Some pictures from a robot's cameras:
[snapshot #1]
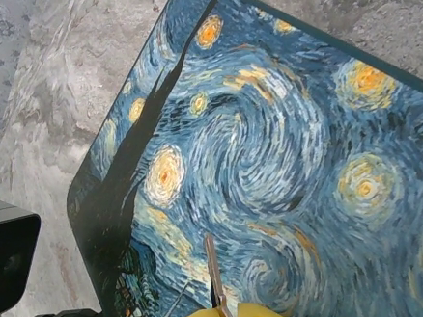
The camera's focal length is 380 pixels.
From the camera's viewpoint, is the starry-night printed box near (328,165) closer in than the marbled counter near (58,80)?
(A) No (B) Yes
B
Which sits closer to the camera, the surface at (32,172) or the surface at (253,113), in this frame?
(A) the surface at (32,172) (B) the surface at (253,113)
B
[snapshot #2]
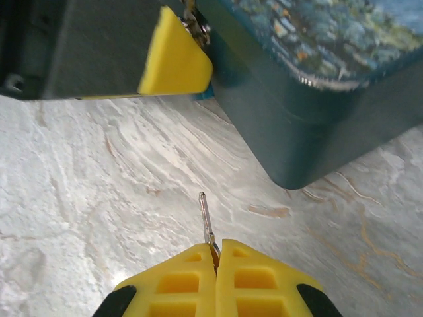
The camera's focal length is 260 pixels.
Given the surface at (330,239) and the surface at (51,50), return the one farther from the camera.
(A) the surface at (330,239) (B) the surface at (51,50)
A
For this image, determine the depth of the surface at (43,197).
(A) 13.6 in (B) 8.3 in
B
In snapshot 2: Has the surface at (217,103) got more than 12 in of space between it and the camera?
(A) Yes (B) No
B
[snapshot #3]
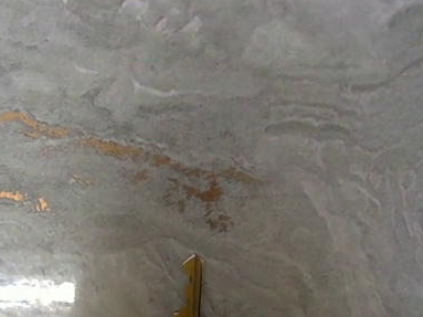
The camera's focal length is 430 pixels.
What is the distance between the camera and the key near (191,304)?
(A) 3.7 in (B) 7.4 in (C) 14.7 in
A
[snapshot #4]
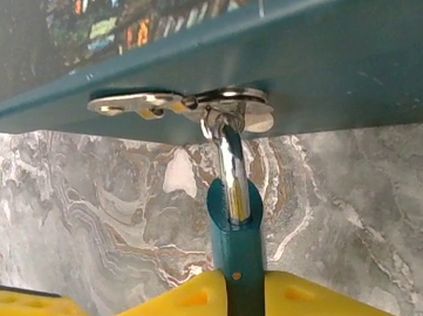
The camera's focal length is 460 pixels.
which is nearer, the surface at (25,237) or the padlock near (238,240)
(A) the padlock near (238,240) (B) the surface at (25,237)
A
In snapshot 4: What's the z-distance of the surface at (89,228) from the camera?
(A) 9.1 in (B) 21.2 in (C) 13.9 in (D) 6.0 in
A
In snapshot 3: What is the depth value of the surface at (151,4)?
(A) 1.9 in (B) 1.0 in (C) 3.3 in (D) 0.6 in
C
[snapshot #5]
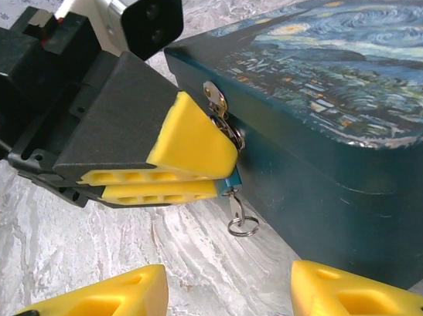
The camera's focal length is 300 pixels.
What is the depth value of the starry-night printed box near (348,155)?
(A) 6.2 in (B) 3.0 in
B
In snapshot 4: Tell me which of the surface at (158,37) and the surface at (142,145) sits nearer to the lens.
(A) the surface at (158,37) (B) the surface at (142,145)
A
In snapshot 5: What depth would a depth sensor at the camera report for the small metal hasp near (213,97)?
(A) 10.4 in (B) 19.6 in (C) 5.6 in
C
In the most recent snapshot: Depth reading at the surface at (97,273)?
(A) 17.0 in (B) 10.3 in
B
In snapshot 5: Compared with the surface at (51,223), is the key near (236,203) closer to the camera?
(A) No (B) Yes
B
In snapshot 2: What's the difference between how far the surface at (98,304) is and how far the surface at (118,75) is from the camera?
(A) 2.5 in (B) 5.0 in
A
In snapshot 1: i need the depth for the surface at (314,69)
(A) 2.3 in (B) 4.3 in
B
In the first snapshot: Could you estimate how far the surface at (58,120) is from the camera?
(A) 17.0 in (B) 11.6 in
A
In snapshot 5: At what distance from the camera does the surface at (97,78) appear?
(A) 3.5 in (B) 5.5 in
B
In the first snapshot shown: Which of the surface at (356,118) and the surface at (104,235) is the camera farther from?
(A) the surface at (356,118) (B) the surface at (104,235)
B
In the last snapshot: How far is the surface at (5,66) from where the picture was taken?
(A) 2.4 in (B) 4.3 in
B
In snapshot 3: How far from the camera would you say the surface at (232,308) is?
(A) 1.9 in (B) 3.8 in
B
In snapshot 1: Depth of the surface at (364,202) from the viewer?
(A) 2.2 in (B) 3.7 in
B
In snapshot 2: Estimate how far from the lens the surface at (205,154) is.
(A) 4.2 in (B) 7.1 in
B
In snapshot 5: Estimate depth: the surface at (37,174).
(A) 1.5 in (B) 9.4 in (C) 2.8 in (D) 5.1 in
D
